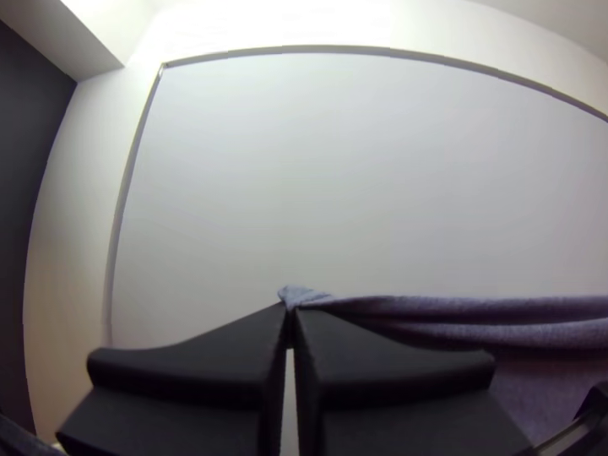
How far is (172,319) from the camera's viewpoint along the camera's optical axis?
0.69 meters

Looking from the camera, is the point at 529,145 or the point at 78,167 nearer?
the point at 529,145

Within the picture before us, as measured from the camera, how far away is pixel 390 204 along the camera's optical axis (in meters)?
0.68

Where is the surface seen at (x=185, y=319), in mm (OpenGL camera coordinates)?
(-307, -239, -688)

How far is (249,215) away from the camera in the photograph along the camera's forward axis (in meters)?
0.72

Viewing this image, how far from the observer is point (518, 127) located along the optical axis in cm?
66.5

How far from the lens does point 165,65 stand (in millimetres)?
867

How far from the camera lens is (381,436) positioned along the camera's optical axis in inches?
1.34

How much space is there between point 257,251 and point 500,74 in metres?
0.95

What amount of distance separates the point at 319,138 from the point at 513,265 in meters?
0.61

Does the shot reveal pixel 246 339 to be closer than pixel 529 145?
Yes

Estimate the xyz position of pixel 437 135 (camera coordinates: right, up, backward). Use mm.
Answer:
(359, 247, -693)

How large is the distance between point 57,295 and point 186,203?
2.097 ft

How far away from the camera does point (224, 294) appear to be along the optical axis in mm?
689

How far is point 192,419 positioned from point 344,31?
3.323ft

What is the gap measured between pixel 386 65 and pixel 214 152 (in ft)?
1.86

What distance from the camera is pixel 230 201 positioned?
732mm

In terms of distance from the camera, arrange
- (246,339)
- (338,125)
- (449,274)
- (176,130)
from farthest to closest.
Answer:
(176,130)
(338,125)
(449,274)
(246,339)

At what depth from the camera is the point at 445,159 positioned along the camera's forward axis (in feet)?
2.23

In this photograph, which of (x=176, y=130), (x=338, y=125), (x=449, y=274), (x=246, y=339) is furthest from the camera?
(x=176, y=130)

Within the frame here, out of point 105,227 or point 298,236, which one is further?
point 105,227

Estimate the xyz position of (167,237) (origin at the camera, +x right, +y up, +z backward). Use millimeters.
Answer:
(-373, -26, -737)

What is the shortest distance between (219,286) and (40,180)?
1.00 m
